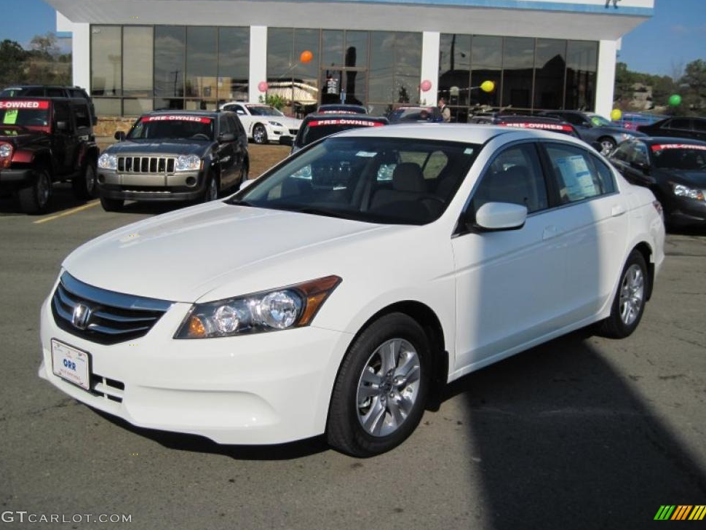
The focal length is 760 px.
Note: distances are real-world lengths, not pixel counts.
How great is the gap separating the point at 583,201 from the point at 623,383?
4.24 feet

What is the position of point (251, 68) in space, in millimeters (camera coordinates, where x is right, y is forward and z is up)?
(-4232, 31575, 8208)

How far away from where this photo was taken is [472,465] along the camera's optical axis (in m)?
3.85

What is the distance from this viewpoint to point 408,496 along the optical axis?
3506 millimetres

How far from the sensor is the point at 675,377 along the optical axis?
5.23 meters

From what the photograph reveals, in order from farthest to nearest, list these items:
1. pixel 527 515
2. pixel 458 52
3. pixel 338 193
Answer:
1. pixel 458 52
2. pixel 338 193
3. pixel 527 515

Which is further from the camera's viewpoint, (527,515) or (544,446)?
(544,446)

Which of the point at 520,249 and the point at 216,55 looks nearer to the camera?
the point at 520,249

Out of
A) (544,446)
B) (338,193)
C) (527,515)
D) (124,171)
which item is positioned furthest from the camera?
(124,171)

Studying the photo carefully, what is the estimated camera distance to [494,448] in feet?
13.3

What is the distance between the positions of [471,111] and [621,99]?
170 feet

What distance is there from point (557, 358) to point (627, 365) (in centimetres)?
48

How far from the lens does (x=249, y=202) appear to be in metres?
5.15

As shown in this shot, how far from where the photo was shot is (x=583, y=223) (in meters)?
5.22

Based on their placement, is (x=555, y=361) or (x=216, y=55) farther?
(x=216, y=55)

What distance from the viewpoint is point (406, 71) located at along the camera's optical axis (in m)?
31.7

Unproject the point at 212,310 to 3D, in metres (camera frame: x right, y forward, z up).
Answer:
(-0.63, 3.41, -0.20)

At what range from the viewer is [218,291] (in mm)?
3435

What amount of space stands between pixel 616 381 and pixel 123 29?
30.9m

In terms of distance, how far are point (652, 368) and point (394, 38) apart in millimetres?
27949

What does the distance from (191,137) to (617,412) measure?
10245 millimetres

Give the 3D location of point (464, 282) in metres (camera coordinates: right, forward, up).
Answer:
(0.62, 4.20, -0.09)

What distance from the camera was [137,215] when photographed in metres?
12.8
